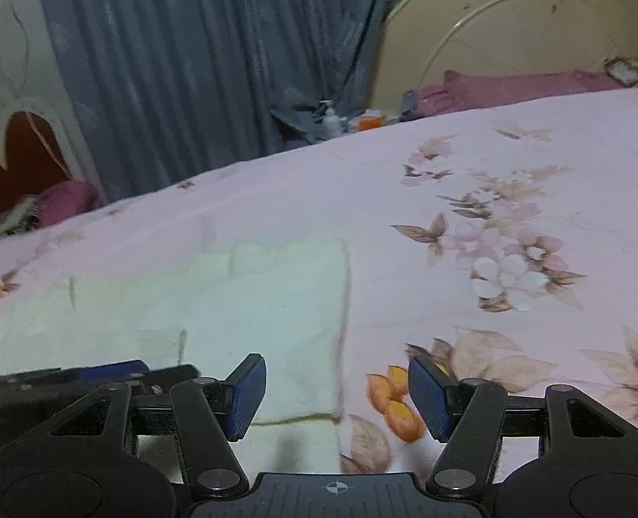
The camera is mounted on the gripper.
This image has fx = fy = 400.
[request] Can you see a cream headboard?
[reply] Yes
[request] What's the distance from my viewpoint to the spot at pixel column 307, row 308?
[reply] 0.295 m
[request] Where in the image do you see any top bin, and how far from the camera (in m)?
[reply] I don't see any top bin in this image.
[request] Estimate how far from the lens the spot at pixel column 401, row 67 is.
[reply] 1.446 m
